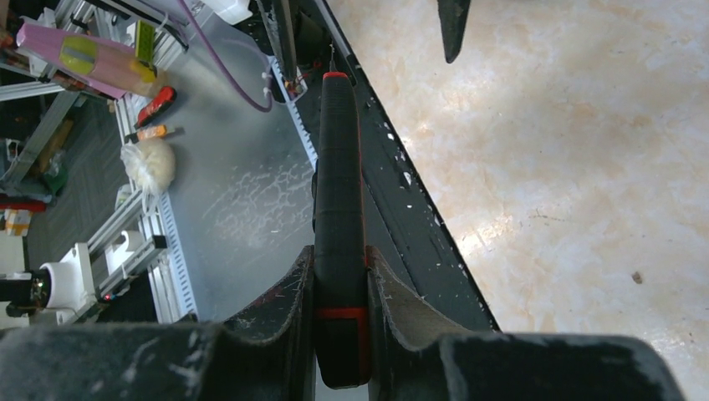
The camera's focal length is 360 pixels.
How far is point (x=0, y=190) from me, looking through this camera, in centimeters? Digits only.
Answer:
257.0
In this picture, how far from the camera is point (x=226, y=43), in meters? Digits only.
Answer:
0.673
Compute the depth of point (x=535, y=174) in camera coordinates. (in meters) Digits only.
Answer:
0.375
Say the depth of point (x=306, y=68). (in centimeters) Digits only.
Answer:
54.4
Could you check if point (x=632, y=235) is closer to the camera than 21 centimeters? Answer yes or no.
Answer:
no
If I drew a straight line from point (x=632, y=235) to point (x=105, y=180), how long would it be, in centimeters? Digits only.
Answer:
276.6
